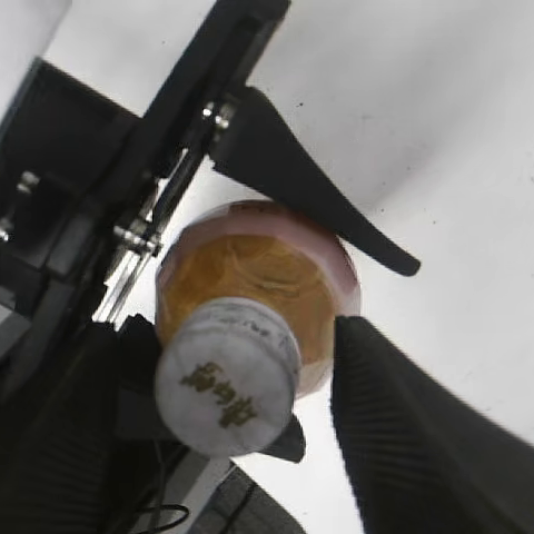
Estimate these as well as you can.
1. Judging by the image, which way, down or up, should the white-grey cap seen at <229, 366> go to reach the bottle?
Up
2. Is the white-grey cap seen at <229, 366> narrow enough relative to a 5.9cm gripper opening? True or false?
True
